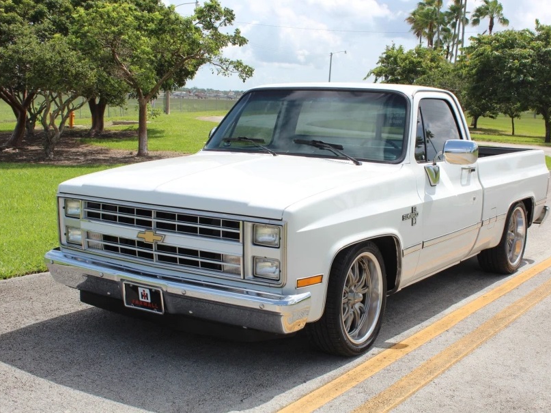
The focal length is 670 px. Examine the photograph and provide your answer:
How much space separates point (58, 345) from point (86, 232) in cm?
85

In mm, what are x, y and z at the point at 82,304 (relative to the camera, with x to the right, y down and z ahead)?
(-1674, 855, 5826)

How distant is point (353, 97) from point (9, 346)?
3314 mm

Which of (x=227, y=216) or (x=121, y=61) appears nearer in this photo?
(x=227, y=216)

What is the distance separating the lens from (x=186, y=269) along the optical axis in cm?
431

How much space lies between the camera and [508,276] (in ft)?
23.6

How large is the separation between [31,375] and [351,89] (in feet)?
11.0

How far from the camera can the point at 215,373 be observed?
14.4ft

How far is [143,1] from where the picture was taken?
25.3 metres

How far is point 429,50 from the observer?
54.0 m

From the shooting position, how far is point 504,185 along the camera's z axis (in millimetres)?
6727

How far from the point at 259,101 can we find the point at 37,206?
604 cm

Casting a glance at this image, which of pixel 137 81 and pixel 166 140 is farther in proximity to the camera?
pixel 166 140

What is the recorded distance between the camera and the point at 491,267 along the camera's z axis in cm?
719

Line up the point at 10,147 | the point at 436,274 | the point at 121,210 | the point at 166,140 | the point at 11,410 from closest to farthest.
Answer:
the point at 11,410 → the point at 121,210 → the point at 436,274 → the point at 10,147 → the point at 166,140

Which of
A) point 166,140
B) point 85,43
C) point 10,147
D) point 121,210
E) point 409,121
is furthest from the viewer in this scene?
point 166,140

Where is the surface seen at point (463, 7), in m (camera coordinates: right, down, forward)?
(22.13, -23.50, 78.20)

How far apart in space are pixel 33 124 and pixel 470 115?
36336 millimetres

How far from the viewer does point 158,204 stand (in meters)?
4.32

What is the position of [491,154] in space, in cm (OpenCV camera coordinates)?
(259, -62, 795)

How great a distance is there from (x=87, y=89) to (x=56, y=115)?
1.37 m

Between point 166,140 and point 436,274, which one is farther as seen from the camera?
point 166,140

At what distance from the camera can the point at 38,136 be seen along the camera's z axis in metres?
29.7
